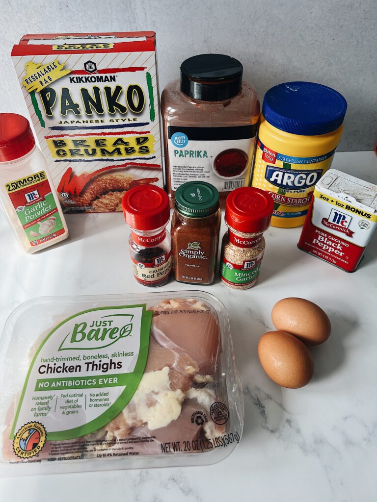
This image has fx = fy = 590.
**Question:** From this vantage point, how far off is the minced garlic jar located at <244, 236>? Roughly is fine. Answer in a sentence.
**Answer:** Along the camera's viewing axis, the minced garlic jar located at <244, 236> is 581 millimeters out.

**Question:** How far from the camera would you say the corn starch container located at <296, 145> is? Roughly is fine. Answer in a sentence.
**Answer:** Judging by eye, the corn starch container located at <296, 145> is 620 millimeters from the camera.

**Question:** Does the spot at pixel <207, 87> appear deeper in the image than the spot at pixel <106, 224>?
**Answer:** no

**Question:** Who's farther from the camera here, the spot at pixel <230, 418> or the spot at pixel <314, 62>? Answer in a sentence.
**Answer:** Depth comparison of the spot at pixel <230, 418> and the spot at pixel <314, 62>: the farther is the spot at pixel <314, 62>.

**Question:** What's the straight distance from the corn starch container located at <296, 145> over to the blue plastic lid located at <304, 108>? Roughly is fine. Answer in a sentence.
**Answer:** Measured in 3D, the distance from the corn starch container located at <296, 145> to the blue plastic lid located at <304, 108> is 42 millimeters.

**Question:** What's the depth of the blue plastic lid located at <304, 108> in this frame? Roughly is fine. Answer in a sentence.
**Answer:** The range from the camera to the blue plastic lid located at <304, 108> is 628 millimeters.

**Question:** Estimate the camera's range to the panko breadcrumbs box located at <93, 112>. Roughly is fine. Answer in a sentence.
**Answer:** The depth of the panko breadcrumbs box located at <93, 112> is 628 millimeters.

